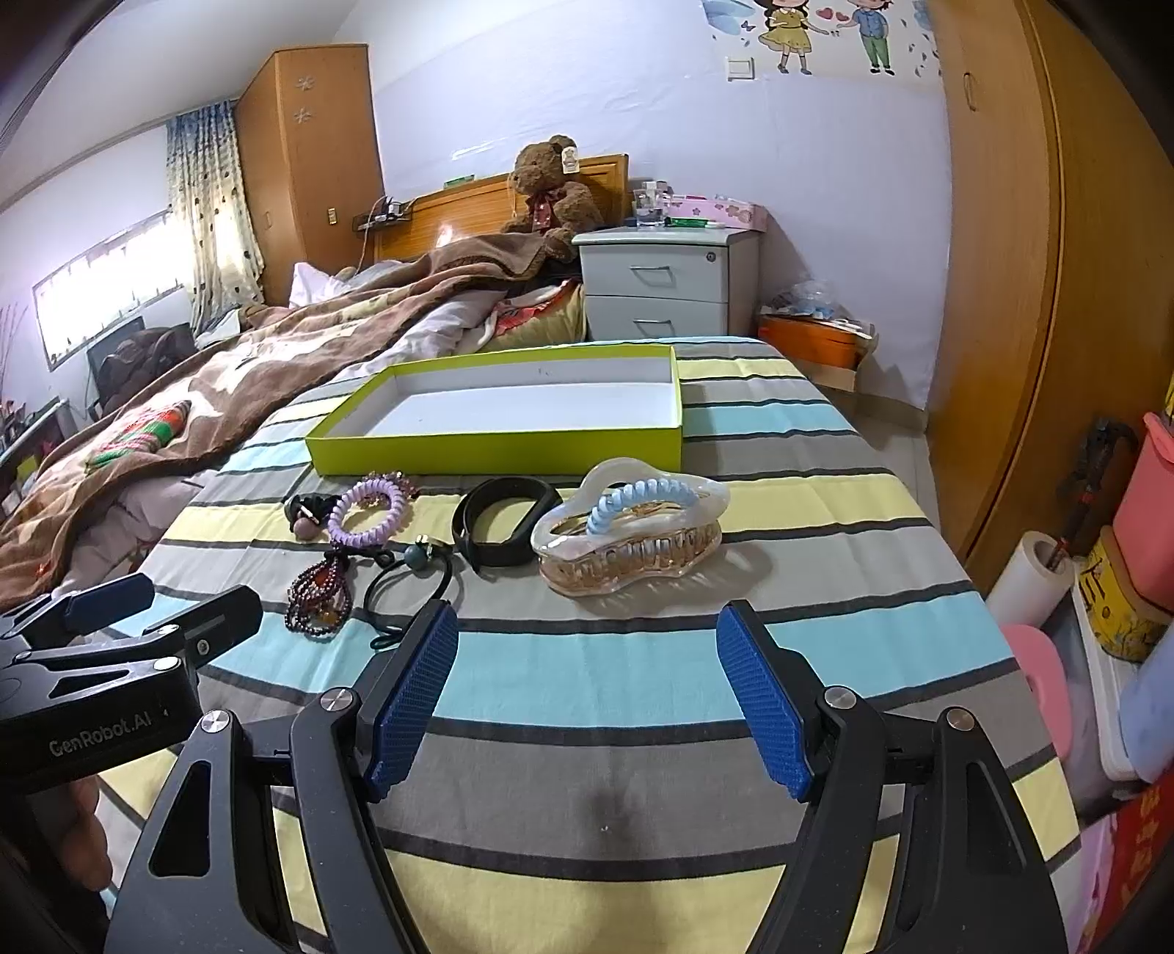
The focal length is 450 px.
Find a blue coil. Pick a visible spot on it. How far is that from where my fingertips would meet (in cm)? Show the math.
Where the fingertips would meet: at (587, 617), depth ~ 12.9 cm
Blue coil: at (658, 488), depth ~ 18.1 cm
Forward = object depth - fingertip depth = 18.1 - 12.9 = 5.2 cm
Right of the fingertips ~ 2.9 cm
Down from the fingertips ~ -3.8 cm
Distance = sqrt(forward**2 + right**2 + down**2) = sqrt(5.2**2 + 2.9**2 + (-3.8)**2) = 7.1 cm
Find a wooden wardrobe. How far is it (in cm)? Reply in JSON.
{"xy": [328, 173], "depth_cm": 155.4}
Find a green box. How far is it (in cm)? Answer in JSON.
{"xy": [569, 409], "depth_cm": 35.3}
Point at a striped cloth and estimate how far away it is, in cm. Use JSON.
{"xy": [588, 796], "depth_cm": 12.7}
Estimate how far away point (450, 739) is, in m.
0.147
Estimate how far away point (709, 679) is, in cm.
15.9
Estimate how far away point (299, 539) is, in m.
0.253
